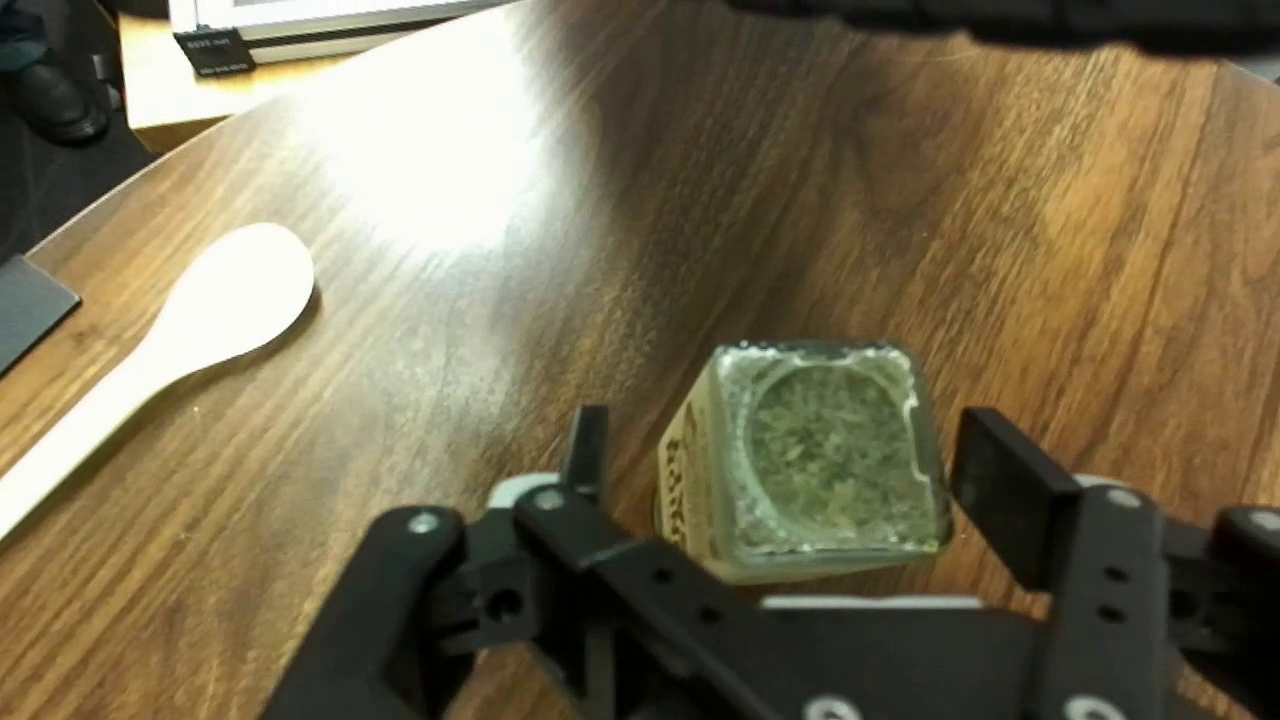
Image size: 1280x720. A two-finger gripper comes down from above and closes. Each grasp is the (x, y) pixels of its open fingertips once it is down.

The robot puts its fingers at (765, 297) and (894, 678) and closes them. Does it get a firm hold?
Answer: Yes

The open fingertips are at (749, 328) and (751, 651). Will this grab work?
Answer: Yes

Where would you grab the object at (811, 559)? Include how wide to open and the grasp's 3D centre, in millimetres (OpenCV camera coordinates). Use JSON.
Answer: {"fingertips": [[742, 316], [801, 671]], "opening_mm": 78, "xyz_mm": [27, 26, 162]}

